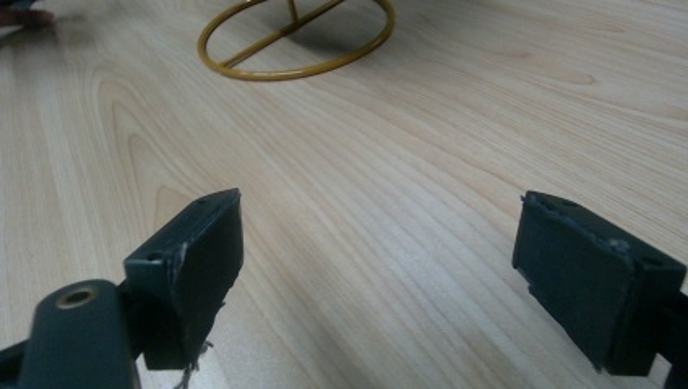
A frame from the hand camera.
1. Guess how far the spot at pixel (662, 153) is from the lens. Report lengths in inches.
roughly 6.2 inches
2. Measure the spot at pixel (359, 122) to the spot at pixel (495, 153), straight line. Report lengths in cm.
roughly 7.3 centimetres
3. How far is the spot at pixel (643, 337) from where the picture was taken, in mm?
roughly 64 millimetres
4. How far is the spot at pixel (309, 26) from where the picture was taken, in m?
roughly 0.284 metres
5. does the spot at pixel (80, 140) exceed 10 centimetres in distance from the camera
yes
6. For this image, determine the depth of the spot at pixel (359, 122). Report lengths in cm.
roughly 19.8 centimetres
